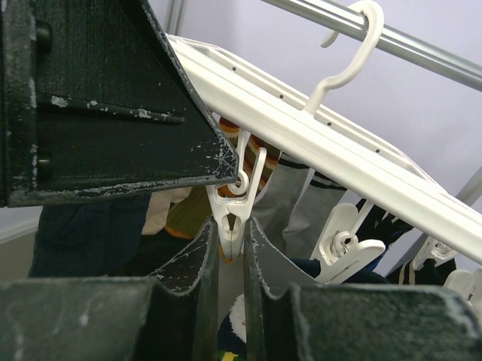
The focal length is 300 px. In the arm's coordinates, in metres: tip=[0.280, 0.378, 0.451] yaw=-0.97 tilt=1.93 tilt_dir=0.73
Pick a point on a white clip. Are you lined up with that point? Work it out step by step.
White clip: pixel (226, 207)
Spot straight below the gripper: (233, 222)
Offset right in the picture ≈ -0.008 m
Offset up in the picture ≈ -0.006 m, after correcting for the viewing angle (in raw pixels, the point is above the landing spot)
Picture right, in the arm's axes = (cos(yaw), sin(yaw)) = (cos(-0.97), sin(-0.97)) = (0.565, -0.825)
Picture up, in the arm's axes = (-sin(yaw), cos(yaw)) = (0.825, 0.565)
Move = offset right · picture right + offset up · picture up = -0.008 · (0.565, -0.825) + (-0.006) · (0.825, 0.565) = (-0.009, 0.003) m
Goal = tip + move = (0.280, 0.378) + (-0.009, 0.003) = (0.271, 0.381) m
Length of the move = √((-0.009)² + 0.003²) = 0.009 m
Lined up (within 0.02 m)? 0.009 < 0.02, so yes
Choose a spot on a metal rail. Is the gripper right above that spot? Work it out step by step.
Metal rail: pixel (422, 51)
Spot straight below the gripper: (233, 222)
Offset right in the picture ≈ 0.140 m
Offset up in the picture ≈ 0.171 m
Picture right, in the arm's axes = (cos(yaw), sin(yaw)) = (cos(-0.97), sin(-0.97)) = (0.565, -0.825)
Picture up, in the arm's axes = (-sin(yaw), cos(yaw)) = (0.825, 0.565)
Move = offset right · picture right + offset up · picture up = 0.140 · (0.565, -0.825) + 0.171 · (0.825, 0.565) = (0.220, -0.019) m
Goal = tip + move = (0.280, 0.378) + (0.220, -0.019) = (0.500, 0.359) m
Length of the move = √(0.220² + (-0.019)²) = 0.221 m
Lined up (within 0.02 m)? 0.221 ≥ 0.02, so no
